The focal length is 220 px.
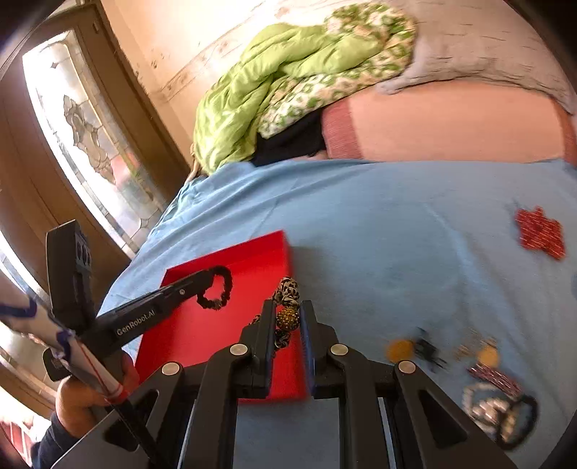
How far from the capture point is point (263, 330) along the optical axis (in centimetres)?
9.0

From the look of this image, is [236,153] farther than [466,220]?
Yes

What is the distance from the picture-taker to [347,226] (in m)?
0.33

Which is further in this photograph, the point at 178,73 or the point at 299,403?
the point at 178,73

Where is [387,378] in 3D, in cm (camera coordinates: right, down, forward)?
(3.7, 4.6, 6.3)

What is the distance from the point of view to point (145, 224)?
0.95m

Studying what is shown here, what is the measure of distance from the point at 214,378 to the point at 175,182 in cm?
123.6

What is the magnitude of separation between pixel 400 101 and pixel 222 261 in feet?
1.66

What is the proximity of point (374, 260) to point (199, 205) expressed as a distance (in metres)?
0.47

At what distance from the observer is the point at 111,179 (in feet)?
2.52

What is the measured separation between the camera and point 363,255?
27.5 cm

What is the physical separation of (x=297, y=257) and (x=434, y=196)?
0.819 feet

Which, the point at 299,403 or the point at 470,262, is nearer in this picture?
the point at 299,403

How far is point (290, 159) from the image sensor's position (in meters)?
0.60

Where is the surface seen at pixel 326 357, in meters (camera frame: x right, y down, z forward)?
(0.016, 0.042, 0.077)

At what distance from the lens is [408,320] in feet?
0.62

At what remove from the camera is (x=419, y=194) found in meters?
0.31
